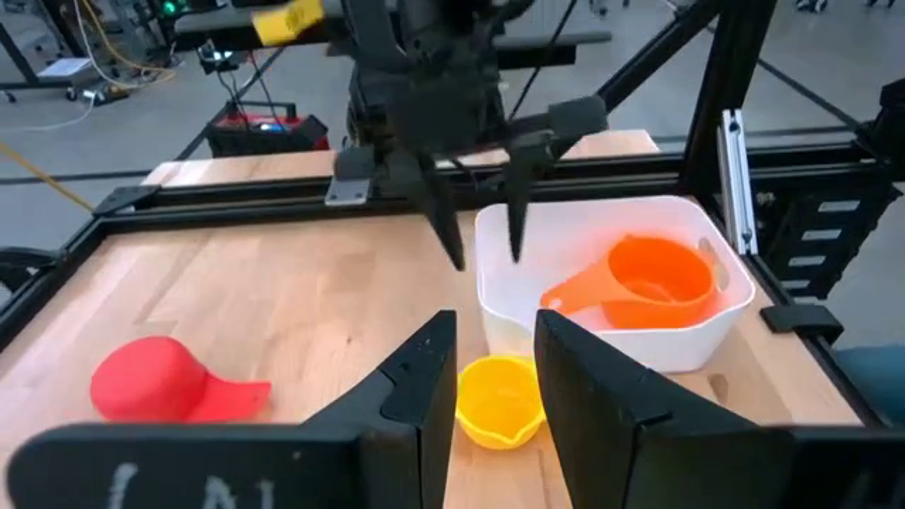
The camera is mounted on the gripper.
1. If the orange cup at pixel x=648, y=282 slid steadily leftward across the picture while the yellow cup at pixel x=501, y=416 stayed put, would their side-to-side gap shrink at first?
yes
2. If you cut out the orange cup at pixel x=648, y=282 and the yellow cup at pixel x=501, y=416 and pasted them in a row keeping their left-to-right order, which would be leftmost, the yellow cup at pixel x=501, y=416 or the orange cup at pixel x=648, y=282?
the yellow cup
